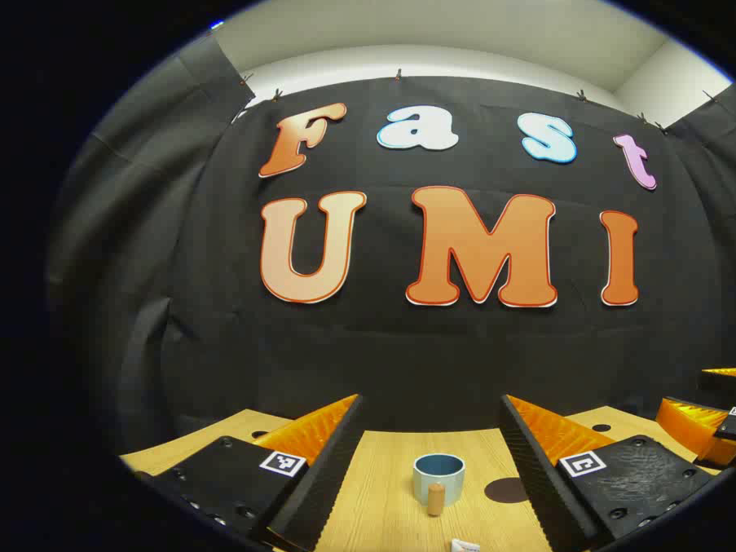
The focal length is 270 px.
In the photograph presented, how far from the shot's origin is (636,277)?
0.453m

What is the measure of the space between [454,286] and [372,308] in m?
0.201

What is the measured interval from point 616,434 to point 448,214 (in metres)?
0.788

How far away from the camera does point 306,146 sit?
691 mm

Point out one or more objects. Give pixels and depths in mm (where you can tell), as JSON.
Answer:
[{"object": "cup", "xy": [439, 477], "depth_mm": 264}, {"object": "tabletop", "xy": [379, 514]}]

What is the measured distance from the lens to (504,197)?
1.855 feet

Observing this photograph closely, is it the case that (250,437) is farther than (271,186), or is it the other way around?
(271,186)

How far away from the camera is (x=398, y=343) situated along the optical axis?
1.952 ft

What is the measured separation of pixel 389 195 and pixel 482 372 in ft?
1.807

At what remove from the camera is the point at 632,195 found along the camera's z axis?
1.514 ft

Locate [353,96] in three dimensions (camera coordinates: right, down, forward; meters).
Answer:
(-0.096, -0.682, 0.686)

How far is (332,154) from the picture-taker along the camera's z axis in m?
0.671

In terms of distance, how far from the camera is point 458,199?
58.9cm

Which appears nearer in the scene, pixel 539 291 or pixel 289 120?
pixel 539 291

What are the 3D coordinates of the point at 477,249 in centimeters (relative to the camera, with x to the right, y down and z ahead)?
(25.4, -7.2, 57.1)

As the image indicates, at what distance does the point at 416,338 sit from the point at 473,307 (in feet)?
0.521

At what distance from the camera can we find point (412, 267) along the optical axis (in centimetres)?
60.1
